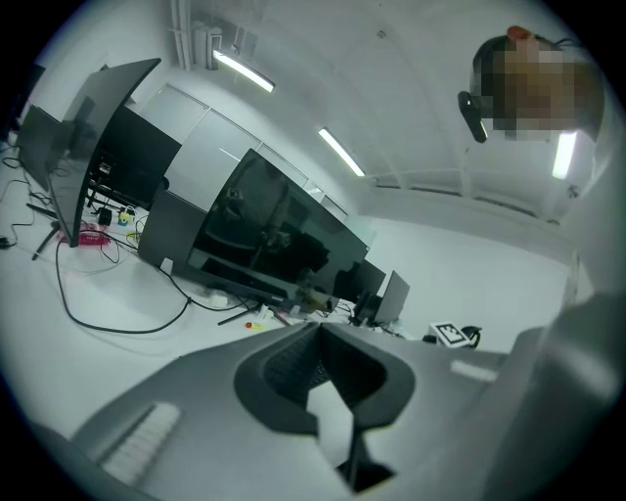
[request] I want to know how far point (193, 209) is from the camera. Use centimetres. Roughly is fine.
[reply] Somewhere near 38 centimetres.
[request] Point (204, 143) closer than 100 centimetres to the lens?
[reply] no
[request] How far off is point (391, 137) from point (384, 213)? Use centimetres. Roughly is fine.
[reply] ~176 centimetres
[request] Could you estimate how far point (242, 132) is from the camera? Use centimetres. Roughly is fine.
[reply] It's about 222 centimetres away.
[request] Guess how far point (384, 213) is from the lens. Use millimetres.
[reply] 3442 millimetres or so.
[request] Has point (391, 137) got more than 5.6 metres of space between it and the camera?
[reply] no
